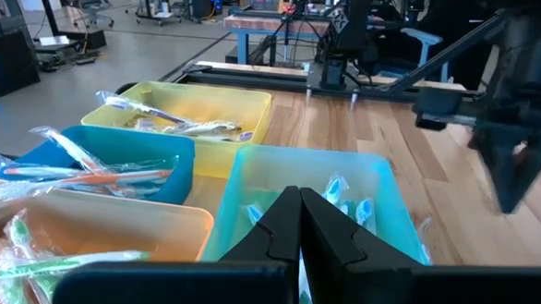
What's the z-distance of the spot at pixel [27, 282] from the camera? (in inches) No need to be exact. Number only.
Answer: 10
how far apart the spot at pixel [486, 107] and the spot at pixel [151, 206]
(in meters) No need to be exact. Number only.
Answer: 0.34
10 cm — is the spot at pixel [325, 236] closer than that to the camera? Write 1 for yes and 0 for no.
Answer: 1
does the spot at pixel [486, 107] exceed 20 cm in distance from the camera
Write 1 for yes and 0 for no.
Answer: 1
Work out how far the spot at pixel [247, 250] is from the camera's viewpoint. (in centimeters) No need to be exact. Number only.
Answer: 6
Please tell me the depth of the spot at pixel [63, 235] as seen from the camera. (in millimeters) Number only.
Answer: 328
